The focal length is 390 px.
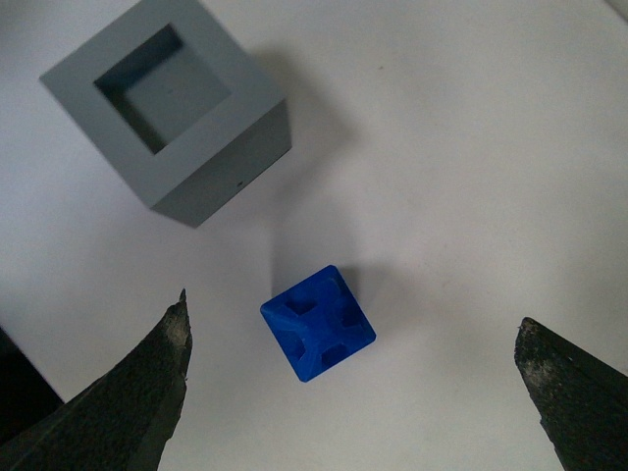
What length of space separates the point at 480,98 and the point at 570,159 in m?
0.077

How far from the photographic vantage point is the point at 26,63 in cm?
28.7

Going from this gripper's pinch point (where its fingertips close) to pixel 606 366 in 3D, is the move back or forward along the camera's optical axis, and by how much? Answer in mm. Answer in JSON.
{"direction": "back", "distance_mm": 19}

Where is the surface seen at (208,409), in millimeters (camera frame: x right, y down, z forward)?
(-69, 111, 254)

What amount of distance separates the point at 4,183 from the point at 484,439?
372mm

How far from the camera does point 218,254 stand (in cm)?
26.5

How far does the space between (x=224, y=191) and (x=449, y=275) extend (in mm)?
160

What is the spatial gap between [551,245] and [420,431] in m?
0.154

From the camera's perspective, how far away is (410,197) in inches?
10.70

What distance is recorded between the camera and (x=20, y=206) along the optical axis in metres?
0.272

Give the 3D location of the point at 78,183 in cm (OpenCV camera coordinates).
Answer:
(-16.6, -4.0, 27.4)

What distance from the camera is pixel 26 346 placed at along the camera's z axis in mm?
262

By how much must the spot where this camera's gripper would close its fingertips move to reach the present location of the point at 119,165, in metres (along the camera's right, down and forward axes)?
(-0.104, -0.059, 0.090)

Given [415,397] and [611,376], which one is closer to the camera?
[611,376]

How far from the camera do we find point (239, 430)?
0.252 m

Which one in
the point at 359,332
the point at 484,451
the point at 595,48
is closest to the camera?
the point at 359,332

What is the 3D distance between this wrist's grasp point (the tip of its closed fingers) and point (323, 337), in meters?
0.081

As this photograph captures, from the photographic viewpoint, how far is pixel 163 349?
0.083m

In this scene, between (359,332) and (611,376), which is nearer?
(611,376)

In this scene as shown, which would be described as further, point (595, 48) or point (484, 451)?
point (595, 48)

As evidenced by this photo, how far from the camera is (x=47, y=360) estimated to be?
261 millimetres

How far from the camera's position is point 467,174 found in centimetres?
27.4

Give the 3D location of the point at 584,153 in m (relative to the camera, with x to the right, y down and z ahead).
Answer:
(0.193, -0.062, 0.277)

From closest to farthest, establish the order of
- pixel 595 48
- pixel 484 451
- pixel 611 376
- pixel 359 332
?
pixel 611 376 → pixel 359 332 → pixel 484 451 → pixel 595 48

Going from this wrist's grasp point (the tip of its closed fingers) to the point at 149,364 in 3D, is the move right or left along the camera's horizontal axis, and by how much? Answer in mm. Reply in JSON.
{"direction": "left", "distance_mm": 41}

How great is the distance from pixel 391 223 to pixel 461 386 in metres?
0.117

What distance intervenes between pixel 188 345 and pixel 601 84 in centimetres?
33.6
